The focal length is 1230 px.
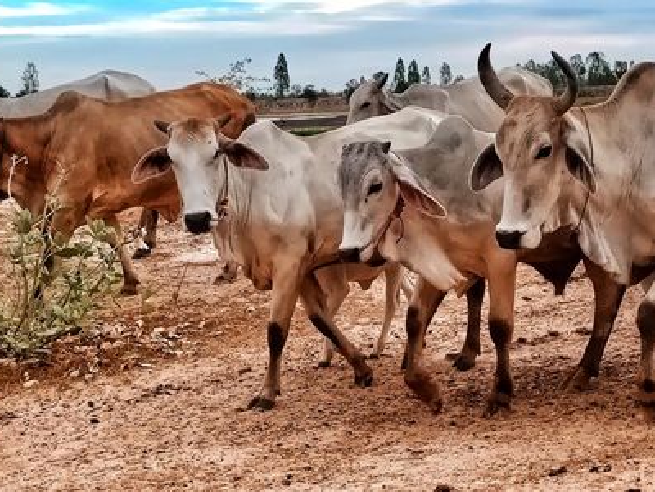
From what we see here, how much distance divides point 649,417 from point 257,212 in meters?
2.04

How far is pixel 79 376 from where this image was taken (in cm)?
676

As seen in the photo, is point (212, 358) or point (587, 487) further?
point (212, 358)

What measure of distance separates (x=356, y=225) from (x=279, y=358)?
3.58 ft

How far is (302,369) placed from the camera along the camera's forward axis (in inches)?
263

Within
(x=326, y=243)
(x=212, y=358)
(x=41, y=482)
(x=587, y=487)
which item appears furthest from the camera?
(x=212, y=358)

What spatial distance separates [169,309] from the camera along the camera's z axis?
842 centimetres

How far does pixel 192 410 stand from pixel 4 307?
2400 mm

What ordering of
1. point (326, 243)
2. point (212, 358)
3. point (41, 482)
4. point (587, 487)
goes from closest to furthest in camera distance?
point (587, 487) < point (41, 482) < point (326, 243) < point (212, 358)

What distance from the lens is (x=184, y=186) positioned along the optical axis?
5.72 metres

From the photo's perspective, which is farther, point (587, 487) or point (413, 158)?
point (413, 158)

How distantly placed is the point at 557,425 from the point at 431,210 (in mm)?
1038

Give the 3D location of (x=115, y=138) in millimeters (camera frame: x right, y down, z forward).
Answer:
(-1449, -733, 8364)

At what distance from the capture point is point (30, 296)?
7.10 meters

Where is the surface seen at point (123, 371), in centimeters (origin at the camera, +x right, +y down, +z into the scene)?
(-114, 70, 683)

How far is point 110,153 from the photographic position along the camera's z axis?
8.36m

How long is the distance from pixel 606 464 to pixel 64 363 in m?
3.54

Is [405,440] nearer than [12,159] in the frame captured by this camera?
Yes

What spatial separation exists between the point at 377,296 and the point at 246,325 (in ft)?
3.58

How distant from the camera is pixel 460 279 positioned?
5434 mm

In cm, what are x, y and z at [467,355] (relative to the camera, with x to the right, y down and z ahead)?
(73, 57, 641)

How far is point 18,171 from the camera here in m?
8.37

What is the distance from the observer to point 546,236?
5.31 metres
